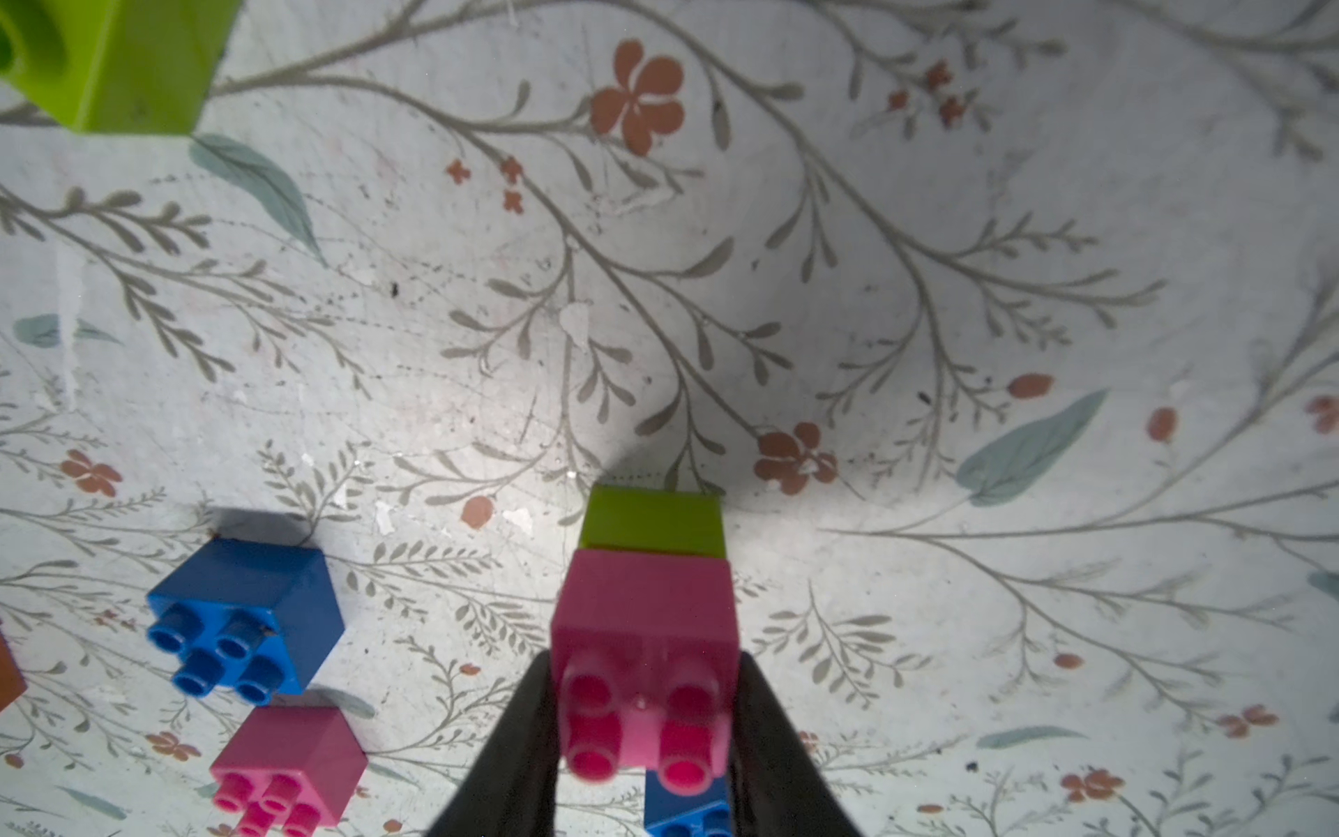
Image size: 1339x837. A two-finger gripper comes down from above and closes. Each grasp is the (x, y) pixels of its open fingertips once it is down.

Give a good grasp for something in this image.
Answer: [[126, 573], [391, 575]]

